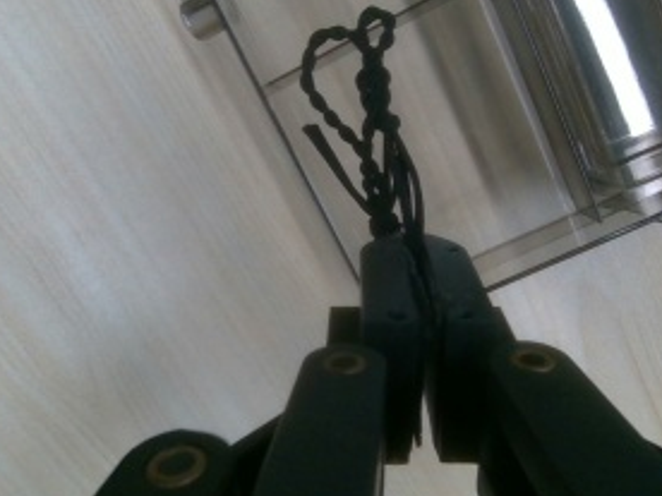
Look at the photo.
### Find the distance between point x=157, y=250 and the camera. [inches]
Roughly 7.7 in.

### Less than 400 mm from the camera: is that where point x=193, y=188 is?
yes

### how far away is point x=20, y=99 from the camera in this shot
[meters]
Maybe 0.184 m.

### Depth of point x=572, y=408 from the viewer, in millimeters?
It's roughly 60 mm from the lens.

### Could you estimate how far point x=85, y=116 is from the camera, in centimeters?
Estimated at 18.5 cm.

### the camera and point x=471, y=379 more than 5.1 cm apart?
yes

